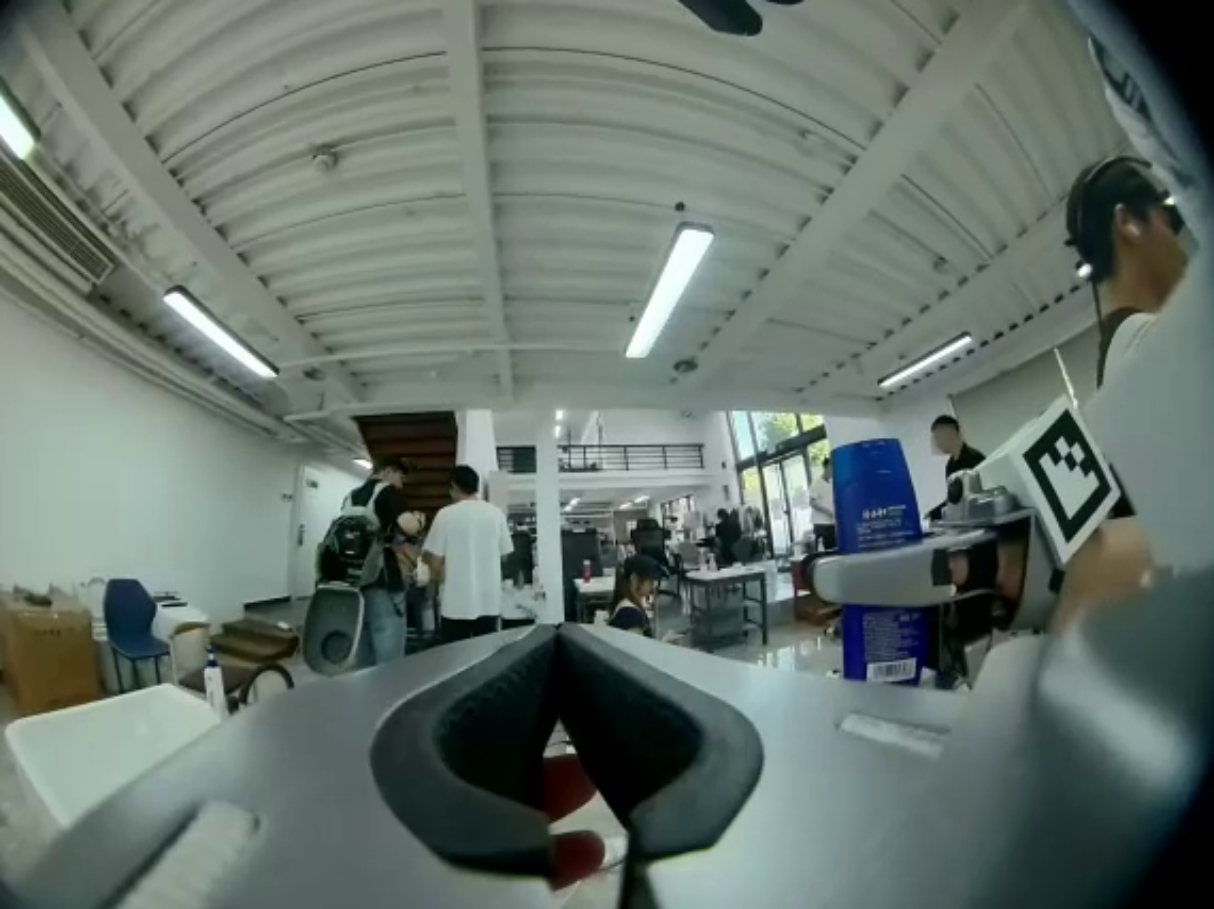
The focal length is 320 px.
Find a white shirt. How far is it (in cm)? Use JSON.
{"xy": [463, 558], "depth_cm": 175.8}
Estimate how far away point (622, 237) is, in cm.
166.5
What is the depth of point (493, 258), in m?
1.573
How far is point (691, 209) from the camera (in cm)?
144.3
